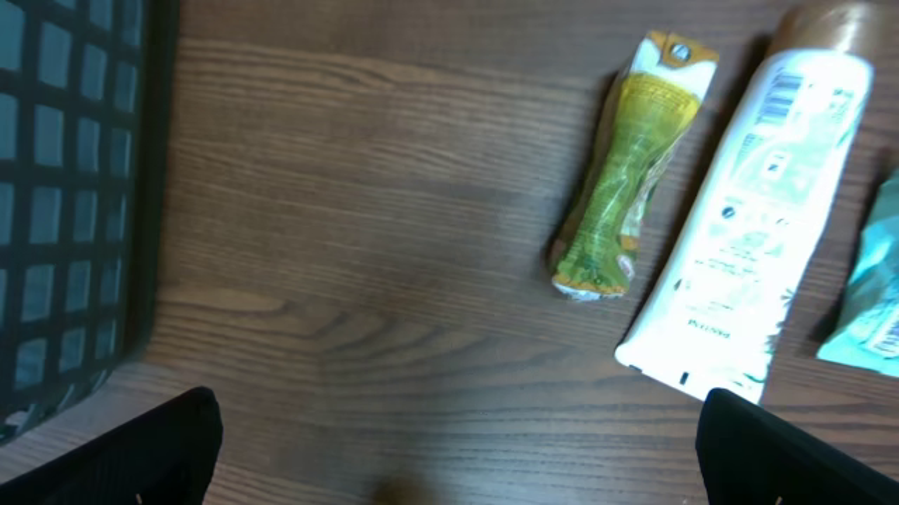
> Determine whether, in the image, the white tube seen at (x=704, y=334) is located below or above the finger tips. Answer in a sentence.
The white tube seen at (x=704, y=334) appears above the finger tips in the image.
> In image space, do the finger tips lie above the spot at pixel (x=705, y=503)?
Yes.
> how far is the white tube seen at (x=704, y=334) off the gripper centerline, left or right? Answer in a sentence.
Compared with the fingertips, the white tube seen at (x=704, y=334) sits off to the side by 13.8 cm right.
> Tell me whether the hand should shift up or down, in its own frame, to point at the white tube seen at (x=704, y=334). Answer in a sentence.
To aim directly at the white tube seen at (x=704, y=334), the end effector must shift, in its own frame, down.
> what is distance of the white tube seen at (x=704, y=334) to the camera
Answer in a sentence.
The white tube seen at (x=704, y=334) is at a depth of 24.8 cm.
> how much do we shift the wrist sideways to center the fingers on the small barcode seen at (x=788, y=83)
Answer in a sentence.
With respect to the gripper tips, the lateral displacement of the small barcode seen at (x=788, y=83) is 16.8 cm right.
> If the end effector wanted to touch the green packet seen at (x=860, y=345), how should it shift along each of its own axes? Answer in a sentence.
Measured from the fingertips in gripper coordinates, the green packet seen at (x=860, y=345) lies 22.3 cm right, 8.1 cm down and 12.9 cm forward.
